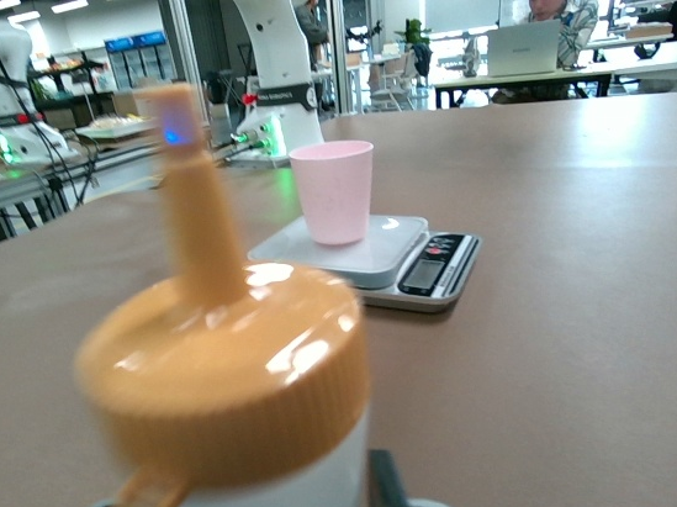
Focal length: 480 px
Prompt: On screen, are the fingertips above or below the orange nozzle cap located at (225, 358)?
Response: below

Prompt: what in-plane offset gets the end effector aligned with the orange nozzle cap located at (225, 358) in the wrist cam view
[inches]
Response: 0.2 in to the left and 2.3 in up

